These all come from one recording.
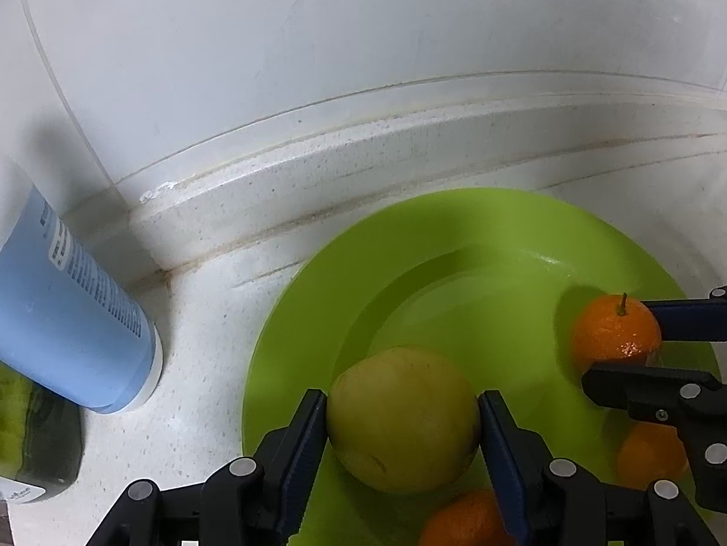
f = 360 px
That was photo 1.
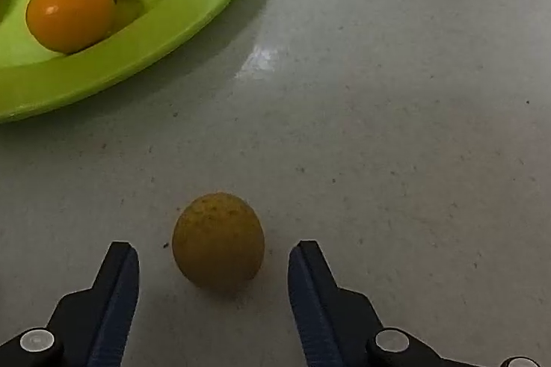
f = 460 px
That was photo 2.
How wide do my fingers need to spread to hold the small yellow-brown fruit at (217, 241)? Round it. 3 cm.
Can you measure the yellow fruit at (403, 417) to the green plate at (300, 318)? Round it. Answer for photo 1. 7 cm.
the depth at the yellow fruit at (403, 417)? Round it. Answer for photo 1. 10 cm.
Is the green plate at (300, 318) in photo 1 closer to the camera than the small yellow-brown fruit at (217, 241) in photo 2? Nope.
